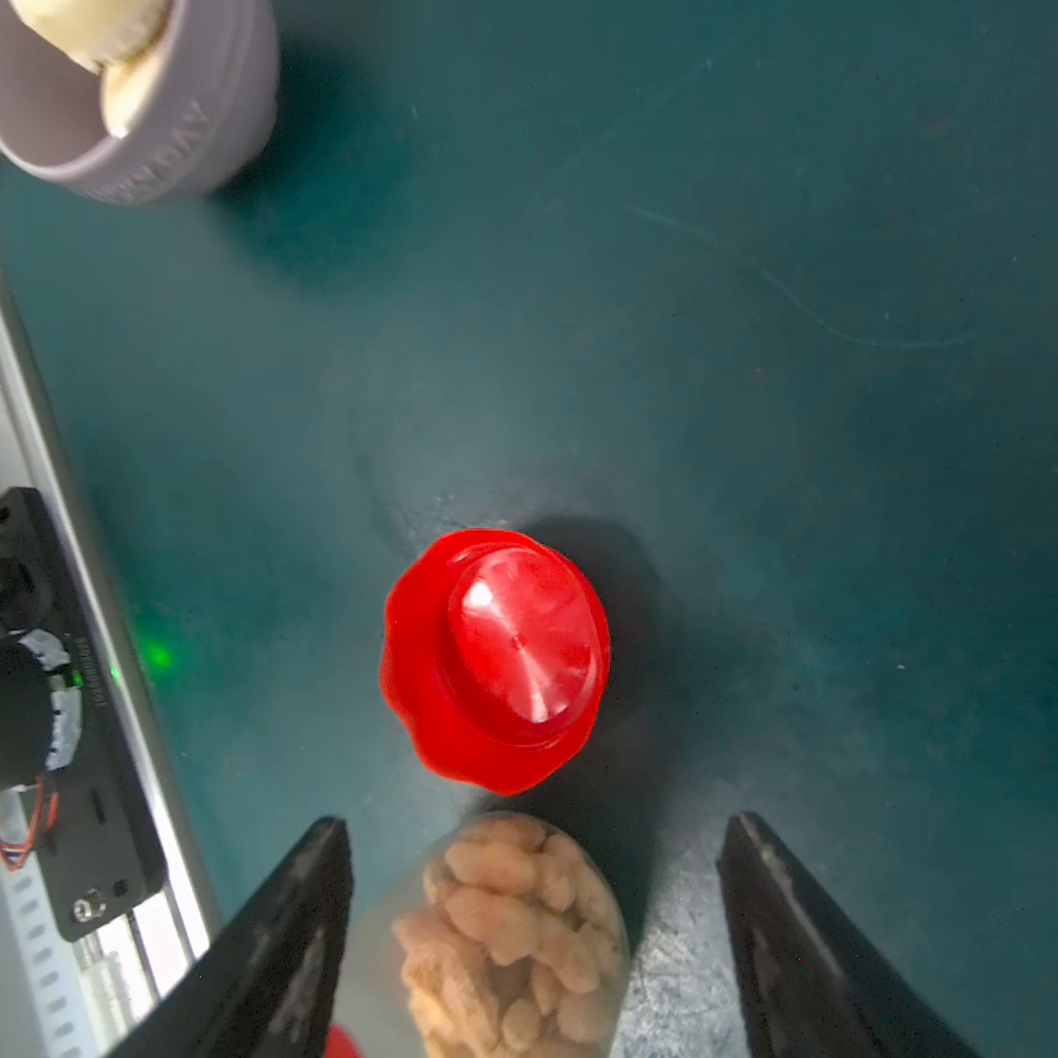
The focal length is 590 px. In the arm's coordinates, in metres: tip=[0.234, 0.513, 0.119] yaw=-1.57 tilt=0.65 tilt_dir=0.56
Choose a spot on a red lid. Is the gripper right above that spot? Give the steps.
Red lid: at (497, 648)
Spot straight below the gripper: (650, 712)
Error right in the picture ≈ -0.053 m
Error up in the picture ≈ 0.016 m
Picture right, in the arm's axes = (cos(yaw), sin(yaw)) = (cos(-1.57), sin(-1.57)) = (0.001, -1.000)
Picture up, in the arm's axes = (-sin(yaw), cos(yaw)) = (1.000, 0.001)
Move = error right × picture right + error up × picture up = -0.053 × (0.001, -1.000) + 0.016 × (1.000, 0.001) = (0.016, 0.053) m
Goal = tip + move = (0.234, 0.513) + (0.016, 0.053) = (0.250, 0.566) m
Length of the move = √(0.016² + 0.053²) = 0.055 m
Lined up (within 0.02 m)? 0.055 ≥ 0.02, so no
